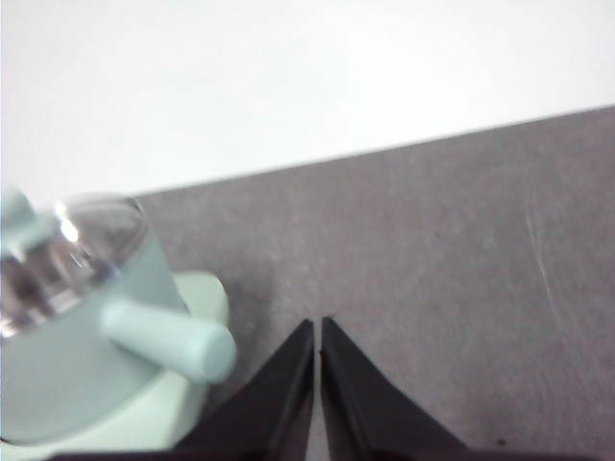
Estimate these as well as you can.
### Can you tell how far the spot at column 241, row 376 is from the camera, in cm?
36.0 cm

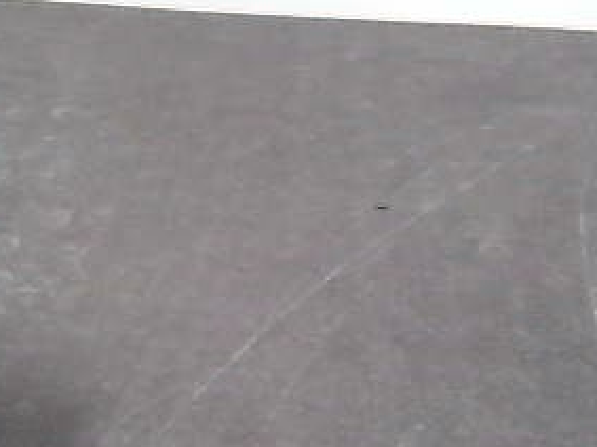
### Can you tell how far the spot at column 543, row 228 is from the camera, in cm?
44.9 cm

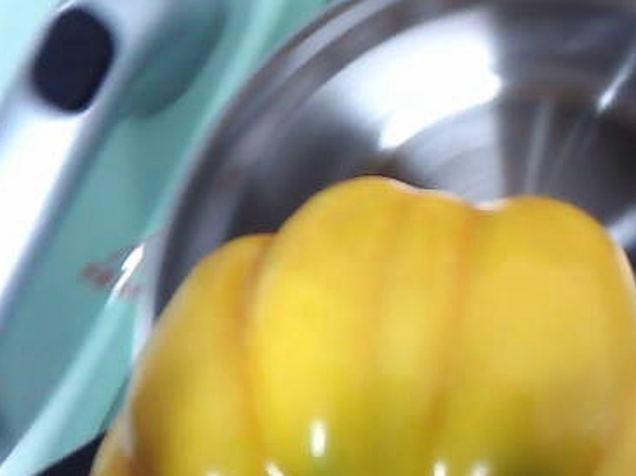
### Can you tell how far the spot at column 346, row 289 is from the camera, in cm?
8.0 cm

